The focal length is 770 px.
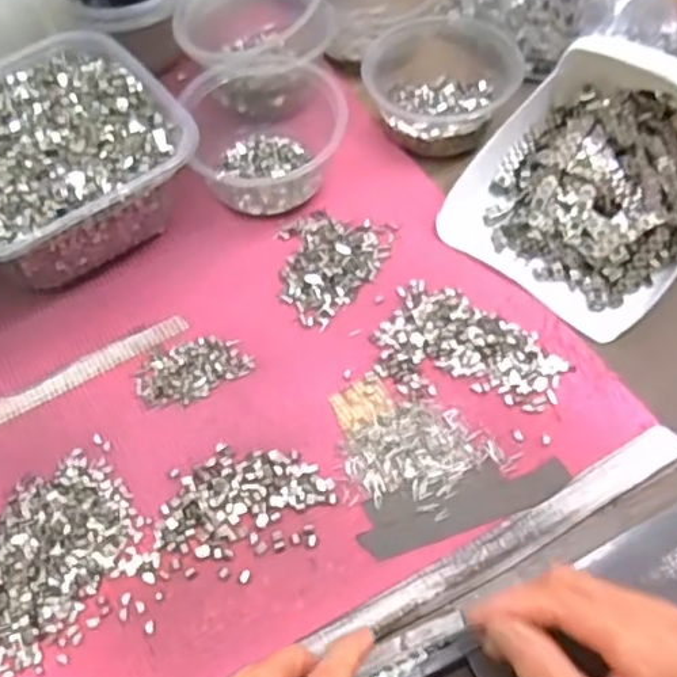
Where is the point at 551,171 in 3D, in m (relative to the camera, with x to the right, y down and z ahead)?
(0.143, -0.112, 0.530)

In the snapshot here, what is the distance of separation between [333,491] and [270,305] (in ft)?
0.453

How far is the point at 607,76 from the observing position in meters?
0.561

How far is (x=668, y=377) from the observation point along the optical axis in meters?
0.485

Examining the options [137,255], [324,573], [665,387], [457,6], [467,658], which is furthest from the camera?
[457,6]

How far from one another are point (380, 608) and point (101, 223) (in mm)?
286

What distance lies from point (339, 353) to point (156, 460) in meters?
0.131

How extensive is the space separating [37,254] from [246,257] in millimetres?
138

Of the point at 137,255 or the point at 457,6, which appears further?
the point at 457,6

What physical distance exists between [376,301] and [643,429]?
0.585 feet

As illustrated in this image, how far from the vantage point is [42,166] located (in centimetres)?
48.6

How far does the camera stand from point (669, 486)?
1.450ft

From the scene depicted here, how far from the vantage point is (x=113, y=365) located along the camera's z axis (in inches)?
19.08

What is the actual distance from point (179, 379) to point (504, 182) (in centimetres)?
26.7

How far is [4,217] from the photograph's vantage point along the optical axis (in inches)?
18.33

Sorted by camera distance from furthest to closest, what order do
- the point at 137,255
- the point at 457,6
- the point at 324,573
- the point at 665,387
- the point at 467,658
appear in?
1. the point at 457,6
2. the point at 137,255
3. the point at 665,387
4. the point at 324,573
5. the point at 467,658

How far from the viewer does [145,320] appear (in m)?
0.506

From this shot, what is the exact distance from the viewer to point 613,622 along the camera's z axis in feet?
1.049

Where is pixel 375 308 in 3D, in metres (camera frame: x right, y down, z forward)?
(0.024, -0.019, 0.503)

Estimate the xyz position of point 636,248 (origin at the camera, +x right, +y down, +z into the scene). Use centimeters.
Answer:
(19.2, -5.7, 50.7)

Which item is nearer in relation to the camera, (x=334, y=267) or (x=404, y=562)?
(x=404, y=562)

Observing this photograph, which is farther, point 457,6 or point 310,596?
point 457,6

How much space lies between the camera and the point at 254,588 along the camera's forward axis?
40.3 cm
